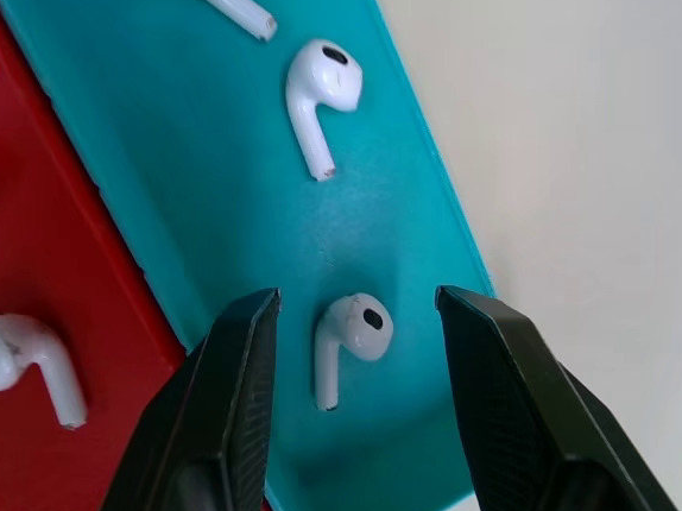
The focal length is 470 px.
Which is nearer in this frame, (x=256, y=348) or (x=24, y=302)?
(x=256, y=348)

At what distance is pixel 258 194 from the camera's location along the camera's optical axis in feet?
0.382

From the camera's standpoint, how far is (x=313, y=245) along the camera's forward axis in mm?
122

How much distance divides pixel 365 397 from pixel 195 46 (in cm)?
9.9

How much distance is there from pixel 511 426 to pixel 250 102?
9.1cm

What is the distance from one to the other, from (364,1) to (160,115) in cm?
5.9

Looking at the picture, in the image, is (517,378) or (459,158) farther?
(459,158)

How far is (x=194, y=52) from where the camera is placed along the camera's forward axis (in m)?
0.110

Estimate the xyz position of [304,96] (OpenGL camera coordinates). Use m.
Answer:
(-0.009, 0.038, -0.111)

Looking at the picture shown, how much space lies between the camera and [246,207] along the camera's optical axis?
11.6 centimetres

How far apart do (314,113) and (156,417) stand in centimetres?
7.9

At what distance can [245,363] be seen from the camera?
0.223 ft

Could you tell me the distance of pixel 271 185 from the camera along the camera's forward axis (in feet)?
0.385

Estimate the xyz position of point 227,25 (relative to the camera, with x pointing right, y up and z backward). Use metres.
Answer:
(-0.027, 0.056, -0.112)

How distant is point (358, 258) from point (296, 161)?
3.0 cm

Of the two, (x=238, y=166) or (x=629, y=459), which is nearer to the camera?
(x=629, y=459)

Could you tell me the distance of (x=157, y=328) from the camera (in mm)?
106

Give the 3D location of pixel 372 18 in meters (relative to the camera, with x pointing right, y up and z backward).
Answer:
(0.008, 0.061, -0.120)

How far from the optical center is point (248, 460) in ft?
0.217

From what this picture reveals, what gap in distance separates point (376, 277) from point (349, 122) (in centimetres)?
4.1

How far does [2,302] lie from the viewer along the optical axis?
109 mm
